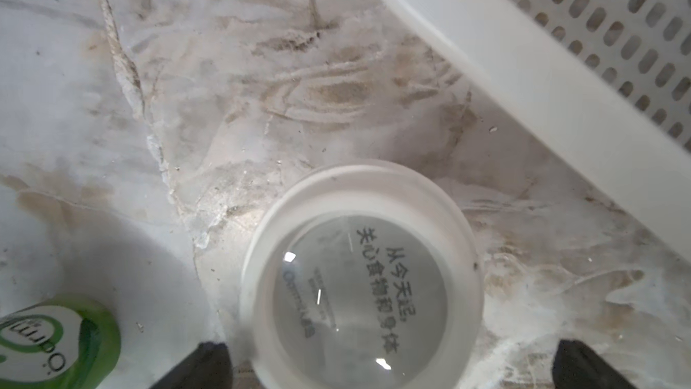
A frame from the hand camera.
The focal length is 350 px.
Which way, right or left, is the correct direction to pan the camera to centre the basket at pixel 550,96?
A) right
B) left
A)
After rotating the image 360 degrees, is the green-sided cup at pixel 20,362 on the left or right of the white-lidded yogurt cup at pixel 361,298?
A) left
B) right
A)
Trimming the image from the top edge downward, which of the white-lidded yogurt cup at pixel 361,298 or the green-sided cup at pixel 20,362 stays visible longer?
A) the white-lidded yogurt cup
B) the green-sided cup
B)
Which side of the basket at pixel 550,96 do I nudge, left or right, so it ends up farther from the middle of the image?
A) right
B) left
B)
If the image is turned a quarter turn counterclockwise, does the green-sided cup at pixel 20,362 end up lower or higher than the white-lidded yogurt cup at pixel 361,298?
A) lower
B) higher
A)
